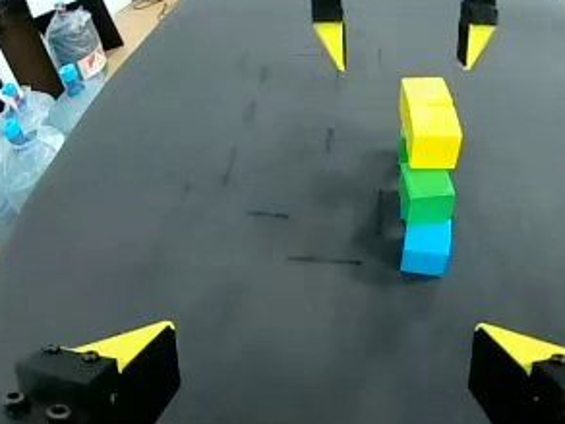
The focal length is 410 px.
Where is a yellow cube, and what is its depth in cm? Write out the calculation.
Position in the image: (434, 134)
Edges: (433, 107), (433, 167)
Span in the image = 167 - 107 = 60 px
Real span ~ 3.8 cm
Distance = focal length * real span / span in the image = 410 * 3.8 / 60 = 26.0 cm
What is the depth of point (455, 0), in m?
0.571
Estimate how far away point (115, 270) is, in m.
0.286
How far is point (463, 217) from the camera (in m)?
0.303
